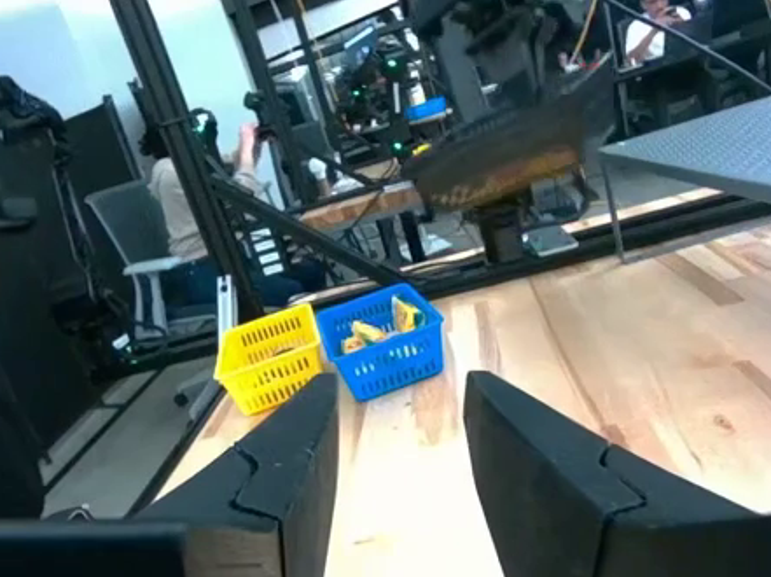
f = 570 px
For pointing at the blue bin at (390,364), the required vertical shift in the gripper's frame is down.
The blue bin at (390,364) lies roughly 0.43 metres from the fingertips.
